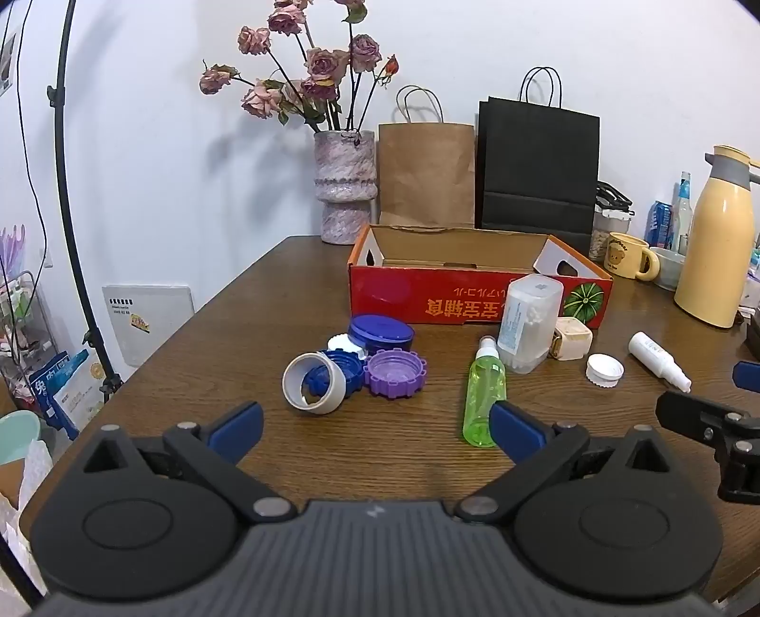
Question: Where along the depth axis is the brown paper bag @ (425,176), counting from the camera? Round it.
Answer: 0.69 m

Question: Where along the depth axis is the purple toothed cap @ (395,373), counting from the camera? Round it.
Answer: 0.30 m

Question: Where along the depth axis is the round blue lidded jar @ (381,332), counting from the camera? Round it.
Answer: 0.34 m

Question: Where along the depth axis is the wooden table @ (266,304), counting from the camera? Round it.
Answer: 0.47 m

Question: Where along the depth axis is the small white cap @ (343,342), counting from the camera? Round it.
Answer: 0.34 m

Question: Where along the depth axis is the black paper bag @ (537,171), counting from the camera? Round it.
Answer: 0.62 m

